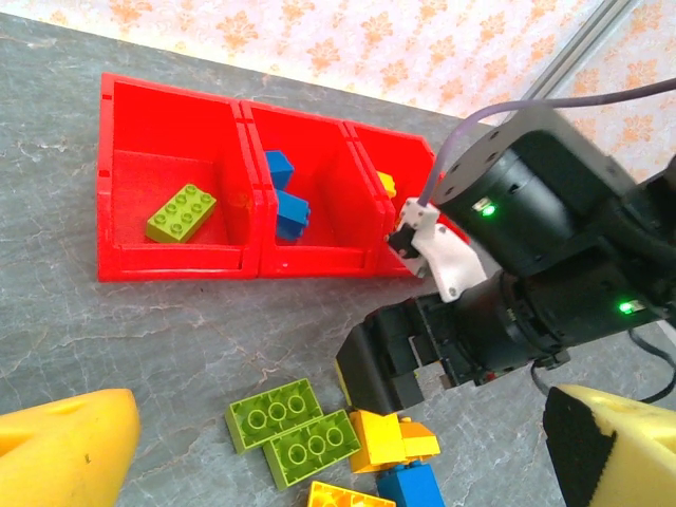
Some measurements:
> Turn the photo upside down with a half-turn. Is the green brick at <180, 219> then to the left or right of the green lego at <311, 448>?
1. right
2. left
1
> Wiping the photo from its right edge toward its left edge, which gets reached sooner, the blue brick at <294, 210> or the blue block at <412, 486>?
1. the blue block
2. the blue brick
1
> Drag the green brick at <180, 219> horizontally toward the nearest side edge of the frame. Which of its sides is at the front, right or left?
1. left
2. right
1
